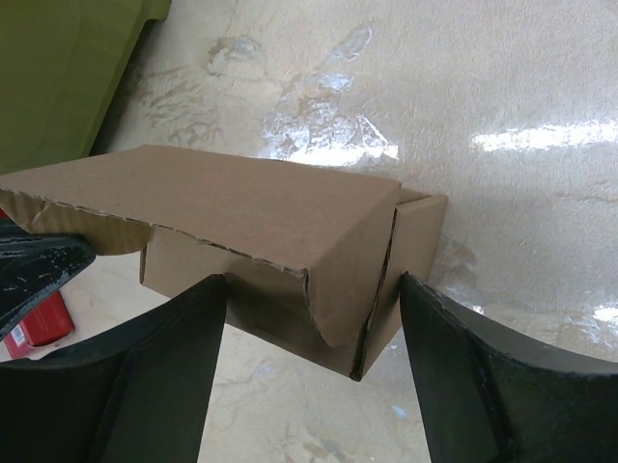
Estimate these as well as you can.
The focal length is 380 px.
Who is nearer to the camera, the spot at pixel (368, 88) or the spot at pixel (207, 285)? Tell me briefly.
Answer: Pretty sure it's the spot at pixel (207, 285).
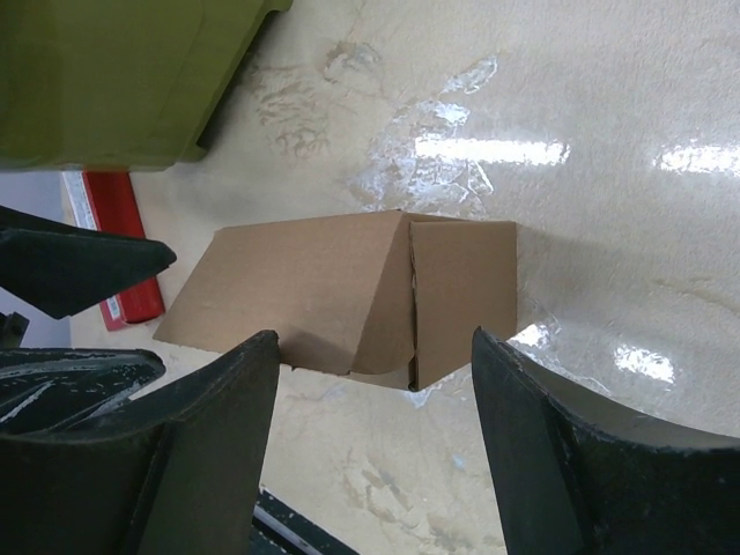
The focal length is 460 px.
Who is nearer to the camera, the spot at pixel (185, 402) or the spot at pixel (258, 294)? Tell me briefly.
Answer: Pretty sure it's the spot at pixel (185, 402).
